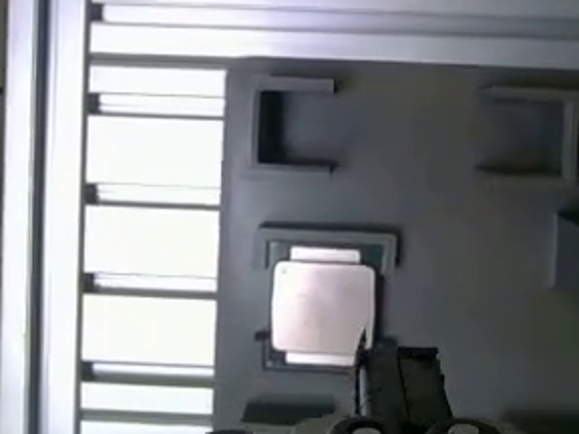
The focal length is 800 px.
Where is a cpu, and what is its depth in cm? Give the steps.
Pixel: (320, 306)
Opposite edges: (269, 311), (376, 317)
Size in pixels = √((376 − 269)² + (317 − 311)²) = 107 px
Real size ≈ 4.4 cm
Depth = focal length × real size ÷ size in pixels = 800 × 4.4 ÷ 107 = 32.9 cm
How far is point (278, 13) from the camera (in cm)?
34.4
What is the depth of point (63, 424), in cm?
35.2
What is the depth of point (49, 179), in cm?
35.2
